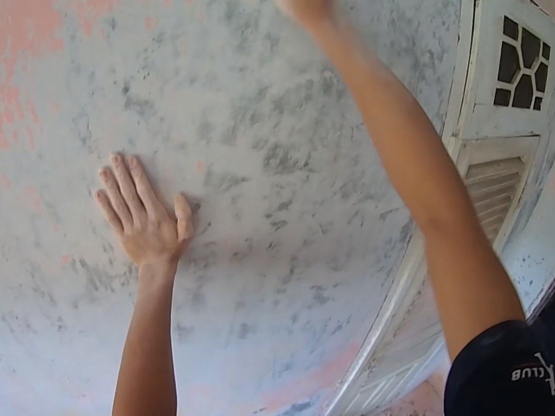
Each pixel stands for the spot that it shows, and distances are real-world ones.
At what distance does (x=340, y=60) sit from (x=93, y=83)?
28.0 centimetres

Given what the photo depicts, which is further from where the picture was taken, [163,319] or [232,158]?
[232,158]

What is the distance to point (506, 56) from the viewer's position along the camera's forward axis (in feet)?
1.84

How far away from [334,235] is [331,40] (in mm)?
365

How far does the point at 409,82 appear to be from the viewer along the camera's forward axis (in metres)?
0.49

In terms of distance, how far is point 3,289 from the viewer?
1.193 ft

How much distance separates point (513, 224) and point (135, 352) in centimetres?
138.3

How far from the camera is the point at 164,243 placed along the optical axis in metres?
0.42

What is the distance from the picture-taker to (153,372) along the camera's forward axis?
0.31 meters

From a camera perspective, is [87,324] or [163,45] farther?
[87,324]

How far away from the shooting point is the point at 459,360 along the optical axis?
0.21m

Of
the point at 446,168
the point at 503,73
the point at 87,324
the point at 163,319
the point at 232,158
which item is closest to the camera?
the point at 446,168

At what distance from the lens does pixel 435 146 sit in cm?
30.5

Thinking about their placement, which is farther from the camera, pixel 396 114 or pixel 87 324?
pixel 87 324

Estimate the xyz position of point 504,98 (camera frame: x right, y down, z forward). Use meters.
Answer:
(0.587, -0.260, 0.623)

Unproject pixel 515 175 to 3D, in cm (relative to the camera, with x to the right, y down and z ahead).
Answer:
(83.6, -9.5, 87.9)

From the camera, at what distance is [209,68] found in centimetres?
34.9

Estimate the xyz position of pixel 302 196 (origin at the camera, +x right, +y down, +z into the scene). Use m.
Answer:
(0.040, -0.017, 0.512)

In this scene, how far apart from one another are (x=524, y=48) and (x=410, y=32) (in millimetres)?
494

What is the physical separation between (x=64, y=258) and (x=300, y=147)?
390 millimetres

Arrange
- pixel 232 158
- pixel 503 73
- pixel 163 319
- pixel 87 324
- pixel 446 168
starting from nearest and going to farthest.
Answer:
pixel 446 168 < pixel 163 319 < pixel 232 158 < pixel 87 324 < pixel 503 73

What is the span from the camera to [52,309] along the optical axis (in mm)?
431

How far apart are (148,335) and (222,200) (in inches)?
8.47
